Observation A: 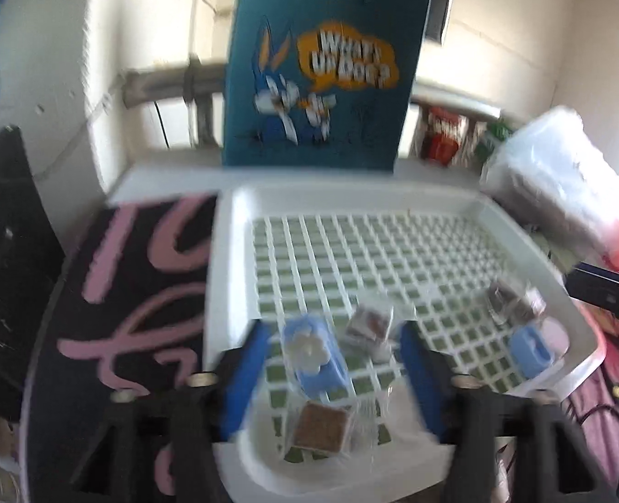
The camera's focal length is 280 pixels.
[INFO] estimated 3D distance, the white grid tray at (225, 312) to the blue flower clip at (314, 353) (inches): 2.1
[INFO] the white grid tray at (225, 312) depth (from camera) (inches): 5.7
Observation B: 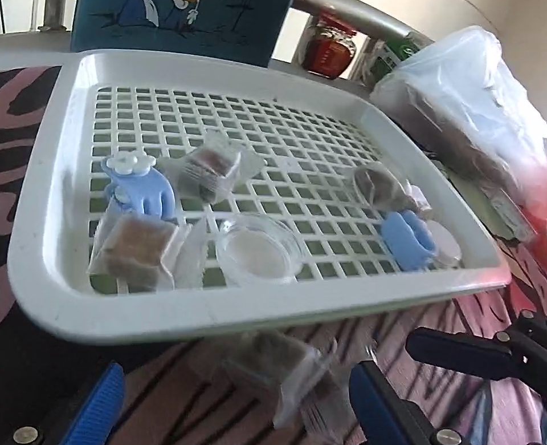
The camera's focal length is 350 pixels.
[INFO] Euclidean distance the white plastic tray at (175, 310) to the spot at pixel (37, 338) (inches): 2.5
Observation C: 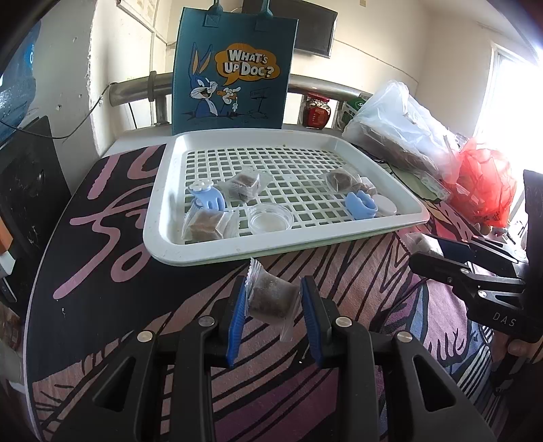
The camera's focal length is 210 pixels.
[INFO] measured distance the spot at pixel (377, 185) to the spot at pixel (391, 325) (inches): 8.7
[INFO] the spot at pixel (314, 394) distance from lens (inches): 3.9
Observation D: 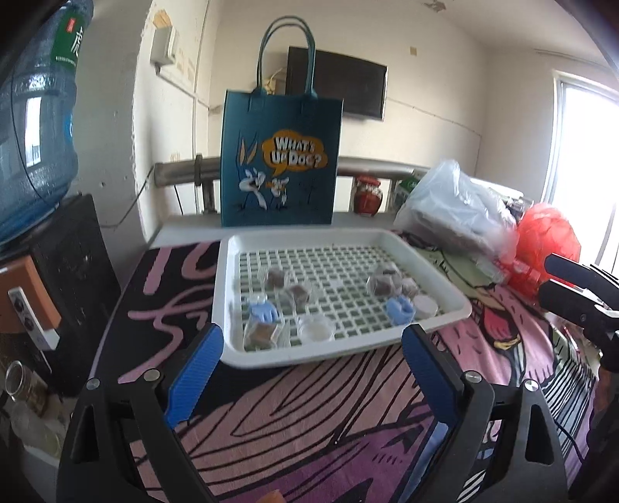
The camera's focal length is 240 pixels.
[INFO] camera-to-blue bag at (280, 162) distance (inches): 18.7
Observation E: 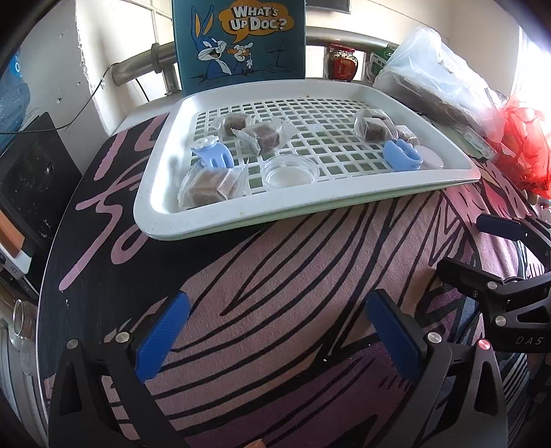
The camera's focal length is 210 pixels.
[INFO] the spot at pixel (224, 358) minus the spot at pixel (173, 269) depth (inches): -1.2
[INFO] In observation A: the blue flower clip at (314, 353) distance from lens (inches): 5.2
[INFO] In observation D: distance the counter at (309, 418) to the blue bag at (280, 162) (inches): 18.1
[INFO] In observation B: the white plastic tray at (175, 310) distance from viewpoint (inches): 4.1
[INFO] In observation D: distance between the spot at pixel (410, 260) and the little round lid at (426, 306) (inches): 4.7
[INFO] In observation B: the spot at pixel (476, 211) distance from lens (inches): 14.5
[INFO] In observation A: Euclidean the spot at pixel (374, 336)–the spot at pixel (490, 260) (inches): 7.1
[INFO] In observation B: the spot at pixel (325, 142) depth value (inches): 11.7
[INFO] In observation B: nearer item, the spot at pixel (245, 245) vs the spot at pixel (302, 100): spot at pixel (245, 245)
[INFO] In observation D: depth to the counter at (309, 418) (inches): 6.7
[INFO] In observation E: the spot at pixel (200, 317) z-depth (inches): 4.2
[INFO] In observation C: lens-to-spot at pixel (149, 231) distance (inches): 5.2
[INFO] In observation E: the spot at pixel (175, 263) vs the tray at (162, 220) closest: tray at (162, 220)
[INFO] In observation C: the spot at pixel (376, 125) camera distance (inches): 16.6
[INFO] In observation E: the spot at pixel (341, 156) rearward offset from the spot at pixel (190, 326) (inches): 2.8
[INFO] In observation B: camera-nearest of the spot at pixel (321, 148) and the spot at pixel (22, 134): spot at pixel (22, 134)
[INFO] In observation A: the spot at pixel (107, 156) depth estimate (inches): 11.7
